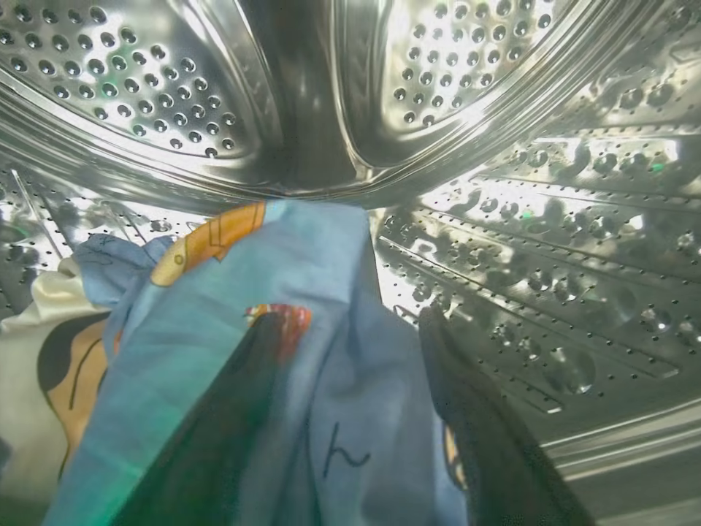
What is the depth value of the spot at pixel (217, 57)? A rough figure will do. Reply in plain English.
Close to 231 millimeters.
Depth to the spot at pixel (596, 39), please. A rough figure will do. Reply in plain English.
I'd say 244 millimeters.
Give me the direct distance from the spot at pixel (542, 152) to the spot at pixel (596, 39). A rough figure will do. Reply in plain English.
I get 82 millimeters.
